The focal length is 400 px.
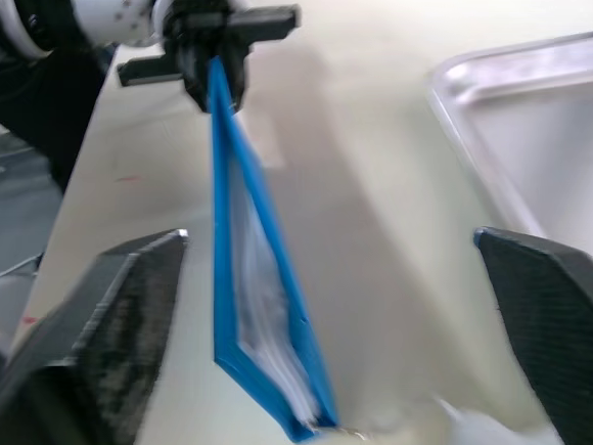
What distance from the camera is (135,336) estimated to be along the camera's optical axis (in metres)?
0.069

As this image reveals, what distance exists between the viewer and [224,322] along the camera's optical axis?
0.130m

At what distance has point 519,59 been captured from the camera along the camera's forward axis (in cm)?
27.8

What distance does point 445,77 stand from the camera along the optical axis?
0.283 meters

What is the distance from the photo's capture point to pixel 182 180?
27.5 centimetres

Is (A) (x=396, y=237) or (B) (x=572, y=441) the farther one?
(A) (x=396, y=237)

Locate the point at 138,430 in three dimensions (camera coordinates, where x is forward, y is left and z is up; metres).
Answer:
(0.070, 0.028, -0.036)

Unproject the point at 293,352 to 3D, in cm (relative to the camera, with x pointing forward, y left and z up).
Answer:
(15.2, 0.1, -4.9)

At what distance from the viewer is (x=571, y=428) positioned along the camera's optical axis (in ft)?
0.227

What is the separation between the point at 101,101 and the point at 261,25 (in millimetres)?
203

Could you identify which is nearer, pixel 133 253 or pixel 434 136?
pixel 133 253

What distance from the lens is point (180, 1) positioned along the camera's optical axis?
0.781 feet

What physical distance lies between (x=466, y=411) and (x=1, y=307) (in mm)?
395

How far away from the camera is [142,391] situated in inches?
2.80

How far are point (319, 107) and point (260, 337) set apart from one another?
8.15 inches

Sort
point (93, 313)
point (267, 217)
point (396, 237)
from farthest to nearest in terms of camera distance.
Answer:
1. point (396, 237)
2. point (267, 217)
3. point (93, 313)

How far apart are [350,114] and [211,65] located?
11.7 cm
